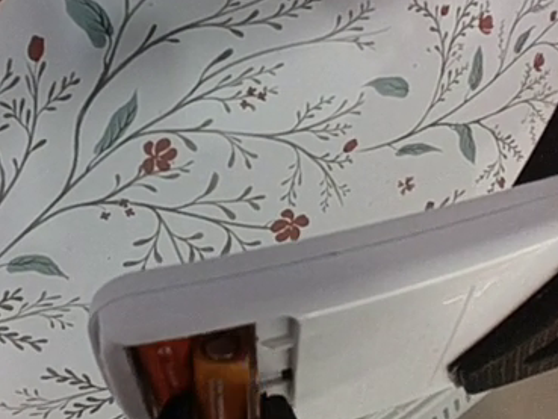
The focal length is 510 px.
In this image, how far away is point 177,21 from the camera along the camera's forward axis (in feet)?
0.63

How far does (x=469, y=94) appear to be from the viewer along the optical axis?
267 mm

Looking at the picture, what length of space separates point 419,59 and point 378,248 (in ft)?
0.61

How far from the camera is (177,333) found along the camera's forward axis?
76 mm

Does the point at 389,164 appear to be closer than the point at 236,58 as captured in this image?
No

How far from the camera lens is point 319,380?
96 millimetres

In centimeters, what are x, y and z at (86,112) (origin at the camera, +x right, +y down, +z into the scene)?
(-7.5, -3.7, 18.9)

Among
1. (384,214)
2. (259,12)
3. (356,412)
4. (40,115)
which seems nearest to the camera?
(356,412)

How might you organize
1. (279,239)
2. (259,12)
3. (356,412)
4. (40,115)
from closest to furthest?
(356,412), (40,115), (259,12), (279,239)

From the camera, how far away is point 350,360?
0.09 meters

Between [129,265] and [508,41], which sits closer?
[129,265]

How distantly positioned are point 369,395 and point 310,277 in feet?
0.14

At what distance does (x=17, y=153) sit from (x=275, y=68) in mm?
114

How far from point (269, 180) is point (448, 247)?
6.02 inches

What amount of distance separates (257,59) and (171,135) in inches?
1.91

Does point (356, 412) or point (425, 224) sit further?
point (356, 412)

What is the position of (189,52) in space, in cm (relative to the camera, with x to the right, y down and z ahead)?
(-3.5, -6.3, 19.7)

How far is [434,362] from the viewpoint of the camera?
0.11 meters

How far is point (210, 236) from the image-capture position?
23.2 centimetres

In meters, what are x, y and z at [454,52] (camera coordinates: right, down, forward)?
(0.094, -0.080, 0.253)

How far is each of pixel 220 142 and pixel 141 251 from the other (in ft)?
0.19

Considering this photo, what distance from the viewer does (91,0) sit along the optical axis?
174mm

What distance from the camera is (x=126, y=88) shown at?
0.19 m
